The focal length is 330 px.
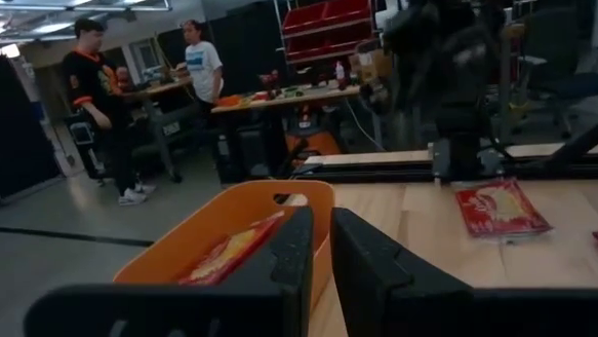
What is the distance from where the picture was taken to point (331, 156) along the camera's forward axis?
918mm

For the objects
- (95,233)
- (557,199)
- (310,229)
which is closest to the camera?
(310,229)

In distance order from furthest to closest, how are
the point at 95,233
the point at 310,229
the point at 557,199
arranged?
the point at 95,233, the point at 557,199, the point at 310,229

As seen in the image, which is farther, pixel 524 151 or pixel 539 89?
pixel 539 89

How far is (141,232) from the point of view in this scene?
2.69 metres

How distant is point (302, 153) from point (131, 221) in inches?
65.46

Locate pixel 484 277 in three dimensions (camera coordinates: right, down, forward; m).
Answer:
(0.237, 0.139, 0.423)

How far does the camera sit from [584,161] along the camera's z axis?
608mm

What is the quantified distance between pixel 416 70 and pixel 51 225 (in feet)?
12.50

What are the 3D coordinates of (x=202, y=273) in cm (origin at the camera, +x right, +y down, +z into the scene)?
(-12.0, 13.1, 41.2)

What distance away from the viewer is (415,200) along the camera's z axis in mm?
632

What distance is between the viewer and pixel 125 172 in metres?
3.46

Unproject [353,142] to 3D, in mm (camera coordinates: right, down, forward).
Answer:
(571, -276, 3505)

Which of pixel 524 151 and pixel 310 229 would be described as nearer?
pixel 310 229

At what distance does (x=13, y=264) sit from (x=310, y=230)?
3.45 metres

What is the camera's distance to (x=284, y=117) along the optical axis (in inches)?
133.57

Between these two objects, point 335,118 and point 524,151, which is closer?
point 524,151

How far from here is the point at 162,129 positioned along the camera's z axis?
146.88 inches

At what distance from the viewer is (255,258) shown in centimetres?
7.0

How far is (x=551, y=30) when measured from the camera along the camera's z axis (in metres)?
2.84

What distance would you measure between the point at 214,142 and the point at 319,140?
109.2cm

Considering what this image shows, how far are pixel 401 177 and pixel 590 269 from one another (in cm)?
35.8

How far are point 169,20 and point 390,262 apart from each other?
20.125ft
